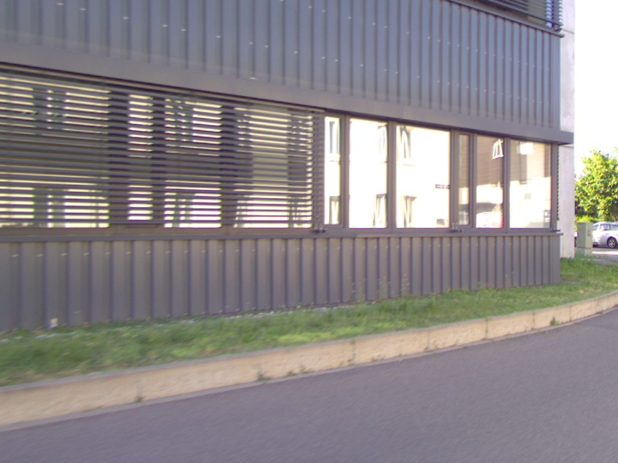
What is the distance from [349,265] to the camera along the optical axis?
26.4ft

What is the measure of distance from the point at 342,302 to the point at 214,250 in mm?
1906

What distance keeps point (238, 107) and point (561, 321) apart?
507cm

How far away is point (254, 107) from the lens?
7.50m

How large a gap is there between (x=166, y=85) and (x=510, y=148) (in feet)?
19.4

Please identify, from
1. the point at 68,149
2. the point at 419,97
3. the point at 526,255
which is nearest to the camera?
the point at 68,149

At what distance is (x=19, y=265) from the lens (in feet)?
20.1

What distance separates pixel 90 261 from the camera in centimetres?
641

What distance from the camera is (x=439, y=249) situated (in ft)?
29.3

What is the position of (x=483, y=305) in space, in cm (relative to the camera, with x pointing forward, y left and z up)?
(740, -225, -92)

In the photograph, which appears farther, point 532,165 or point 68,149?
point 532,165

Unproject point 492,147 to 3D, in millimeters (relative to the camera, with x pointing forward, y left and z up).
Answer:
(11710, -3762, 1660)

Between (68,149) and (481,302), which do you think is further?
(481,302)

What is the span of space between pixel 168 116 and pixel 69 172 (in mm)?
1279

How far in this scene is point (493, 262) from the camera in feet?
31.2

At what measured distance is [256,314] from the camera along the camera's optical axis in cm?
724

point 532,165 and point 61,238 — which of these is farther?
point 532,165

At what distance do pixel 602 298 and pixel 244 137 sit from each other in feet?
19.6

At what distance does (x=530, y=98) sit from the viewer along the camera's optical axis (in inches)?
394

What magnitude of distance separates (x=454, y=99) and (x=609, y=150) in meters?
35.5

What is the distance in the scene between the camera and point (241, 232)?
7319 mm

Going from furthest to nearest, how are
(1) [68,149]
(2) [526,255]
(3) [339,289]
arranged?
1. (2) [526,255]
2. (3) [339,289]
3. (1) [68,149]

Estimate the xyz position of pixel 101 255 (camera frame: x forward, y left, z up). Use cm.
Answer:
(653, 216, -24)
